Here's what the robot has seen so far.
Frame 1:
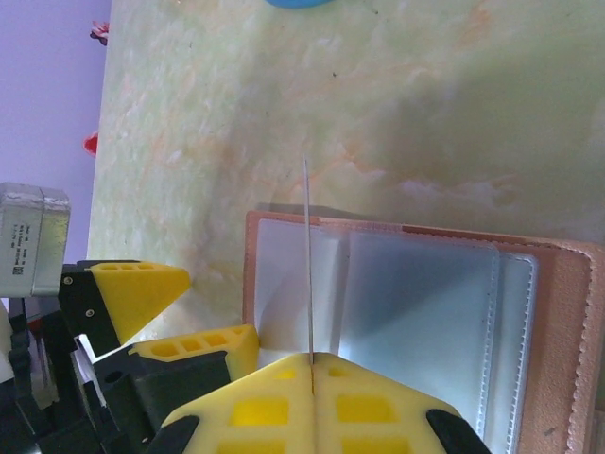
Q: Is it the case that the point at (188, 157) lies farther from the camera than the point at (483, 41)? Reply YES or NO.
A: YES
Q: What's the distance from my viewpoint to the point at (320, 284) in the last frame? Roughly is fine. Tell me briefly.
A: 159mm from the camera.
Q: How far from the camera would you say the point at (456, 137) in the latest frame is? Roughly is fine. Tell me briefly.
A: About 124mm from the camera.
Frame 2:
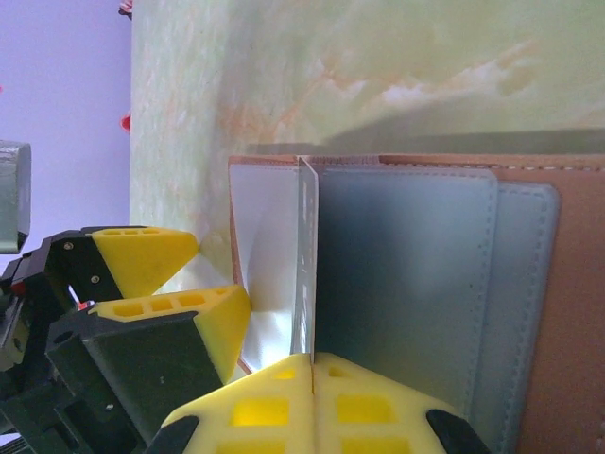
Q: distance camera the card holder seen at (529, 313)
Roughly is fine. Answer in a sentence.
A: I'd estimate 69mm.
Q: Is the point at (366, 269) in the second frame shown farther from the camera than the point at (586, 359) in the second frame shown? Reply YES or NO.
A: YES
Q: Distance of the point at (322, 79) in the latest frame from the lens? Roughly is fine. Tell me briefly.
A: Looks like 128mm.
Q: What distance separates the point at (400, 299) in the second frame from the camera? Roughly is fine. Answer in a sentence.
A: It's about 95mm away.
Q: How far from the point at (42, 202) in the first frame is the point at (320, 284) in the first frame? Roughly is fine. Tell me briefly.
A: Best guess: 116mm.
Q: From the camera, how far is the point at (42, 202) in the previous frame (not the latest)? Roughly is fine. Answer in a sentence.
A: The point at (42, 202) in the previous frame (not the latest) sits about 143mm away.
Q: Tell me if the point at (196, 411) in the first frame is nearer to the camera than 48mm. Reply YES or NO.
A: NO
